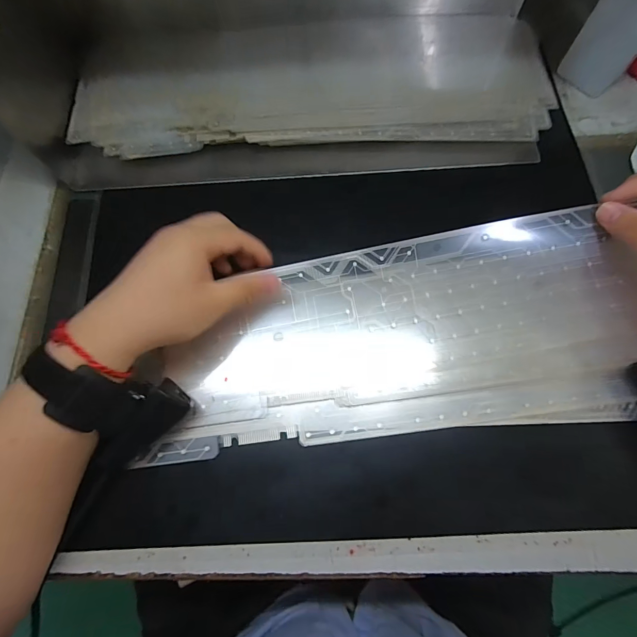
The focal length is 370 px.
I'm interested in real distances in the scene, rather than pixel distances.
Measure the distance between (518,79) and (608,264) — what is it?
0.669ft

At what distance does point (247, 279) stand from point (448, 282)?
16.4 centimetres

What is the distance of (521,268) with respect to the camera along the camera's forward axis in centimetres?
30.0

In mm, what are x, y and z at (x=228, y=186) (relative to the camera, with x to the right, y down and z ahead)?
(-142, -208, 585)

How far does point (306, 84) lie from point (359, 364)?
0.939 feet

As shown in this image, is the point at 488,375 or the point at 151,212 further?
the point at 151,212

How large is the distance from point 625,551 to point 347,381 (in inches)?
9.02

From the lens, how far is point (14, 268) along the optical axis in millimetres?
357

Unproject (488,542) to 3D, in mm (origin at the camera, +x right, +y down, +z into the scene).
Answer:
(122, 161, 258)

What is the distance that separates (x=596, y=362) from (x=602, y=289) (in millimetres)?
61

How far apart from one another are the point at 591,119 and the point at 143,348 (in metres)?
0.483

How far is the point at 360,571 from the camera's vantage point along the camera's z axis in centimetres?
25.4

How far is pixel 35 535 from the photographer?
0.230 meters

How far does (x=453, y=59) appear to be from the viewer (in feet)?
1.166

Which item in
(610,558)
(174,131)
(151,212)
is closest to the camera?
(610,558)

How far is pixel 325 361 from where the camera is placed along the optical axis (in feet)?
0.982

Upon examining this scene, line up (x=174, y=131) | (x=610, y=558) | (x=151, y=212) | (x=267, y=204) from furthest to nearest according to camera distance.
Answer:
(x=267, y=204)
(x=151, y=212)
(x=174, y=131)
(x=610, y=558)

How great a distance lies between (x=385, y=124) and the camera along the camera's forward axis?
0.356m

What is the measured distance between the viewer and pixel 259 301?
0.947 feet

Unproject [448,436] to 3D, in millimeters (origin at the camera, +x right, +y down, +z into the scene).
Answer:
(101, 91, 280)

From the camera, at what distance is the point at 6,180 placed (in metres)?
0.389

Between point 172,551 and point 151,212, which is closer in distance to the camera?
point 172,551
